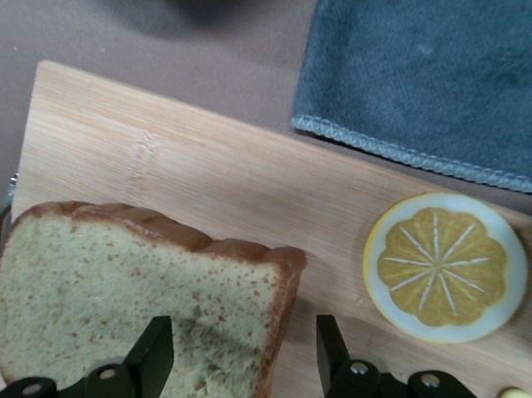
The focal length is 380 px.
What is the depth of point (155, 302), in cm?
16.1
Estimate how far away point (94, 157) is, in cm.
18.3
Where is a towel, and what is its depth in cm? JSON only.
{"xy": [440, 65], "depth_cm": 14.6}
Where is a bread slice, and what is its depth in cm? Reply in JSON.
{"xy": [86, 273], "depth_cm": 17.0}
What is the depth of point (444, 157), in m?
0.148
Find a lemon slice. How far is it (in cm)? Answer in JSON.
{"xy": [445, 260], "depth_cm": 14.2}
